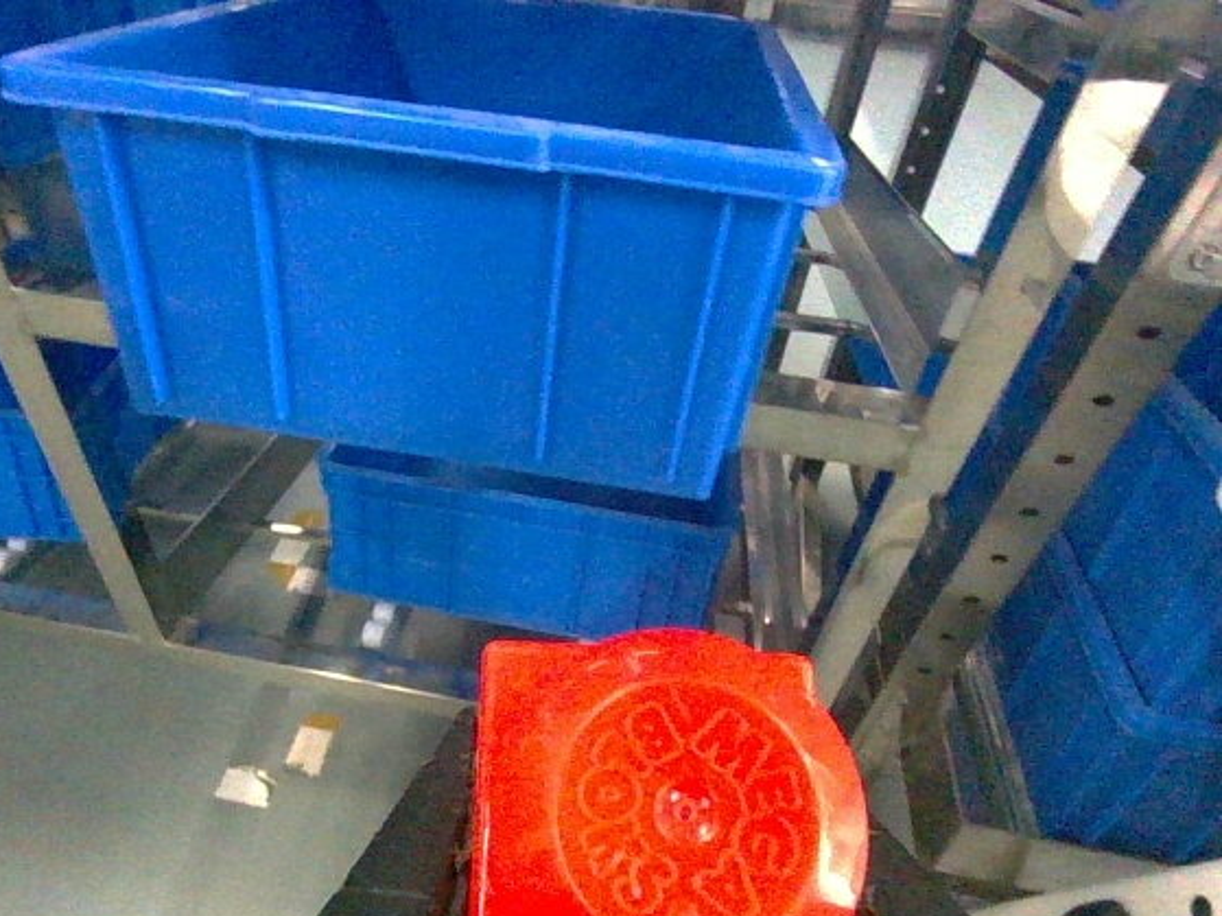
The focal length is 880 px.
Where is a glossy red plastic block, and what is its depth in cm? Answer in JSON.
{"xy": [670, 807], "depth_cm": 7.1}
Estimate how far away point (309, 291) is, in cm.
40.6
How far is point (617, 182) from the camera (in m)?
0.35
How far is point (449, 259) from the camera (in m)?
0.38
